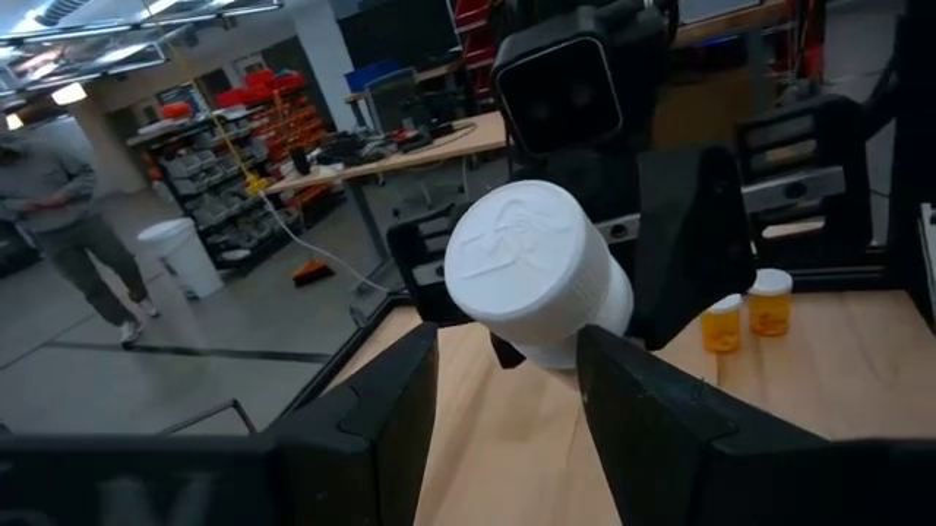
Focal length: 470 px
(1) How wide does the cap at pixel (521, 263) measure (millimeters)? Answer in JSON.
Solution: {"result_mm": 36}
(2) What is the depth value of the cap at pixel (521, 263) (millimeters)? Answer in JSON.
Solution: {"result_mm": 98}
